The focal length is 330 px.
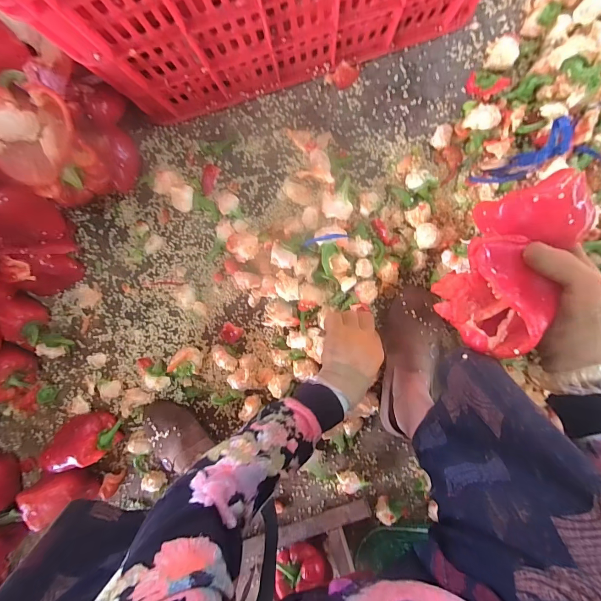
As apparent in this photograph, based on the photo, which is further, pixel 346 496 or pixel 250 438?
pixel 346 496

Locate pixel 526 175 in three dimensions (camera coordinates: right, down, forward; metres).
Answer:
(0.313, -0.173, 0.463)

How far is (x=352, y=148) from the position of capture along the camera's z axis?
51.7 cm

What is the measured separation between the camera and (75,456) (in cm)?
54.6

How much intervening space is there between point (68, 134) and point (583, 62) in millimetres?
645

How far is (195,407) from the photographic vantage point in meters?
0.60

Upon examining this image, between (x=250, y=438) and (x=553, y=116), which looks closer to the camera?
(x=250, y=438)

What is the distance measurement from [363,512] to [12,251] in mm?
739

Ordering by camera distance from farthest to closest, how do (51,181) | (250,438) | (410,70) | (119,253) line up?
(119,253)
(410,70)
(51,181)
(250,438)

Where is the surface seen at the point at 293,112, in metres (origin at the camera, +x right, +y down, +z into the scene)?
(-0.011, -0.290, 0.516)

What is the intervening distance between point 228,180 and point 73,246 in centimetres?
27.9

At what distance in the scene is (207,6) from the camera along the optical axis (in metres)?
0.33

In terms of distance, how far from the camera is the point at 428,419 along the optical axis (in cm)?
37.7

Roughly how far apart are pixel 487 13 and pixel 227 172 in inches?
17.23

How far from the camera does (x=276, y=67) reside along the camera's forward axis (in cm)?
46.1

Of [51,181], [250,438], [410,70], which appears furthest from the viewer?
[410,70]

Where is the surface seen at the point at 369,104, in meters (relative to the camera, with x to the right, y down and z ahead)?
(0.105, -0.297, 0.505)

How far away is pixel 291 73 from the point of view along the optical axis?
49.1cm

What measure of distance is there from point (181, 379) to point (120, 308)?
162mm

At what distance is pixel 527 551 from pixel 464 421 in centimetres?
13.4

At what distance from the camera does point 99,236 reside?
0.57 metres

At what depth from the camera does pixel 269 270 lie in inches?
21.67

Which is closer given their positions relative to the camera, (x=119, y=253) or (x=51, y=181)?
(x=51, y=181)
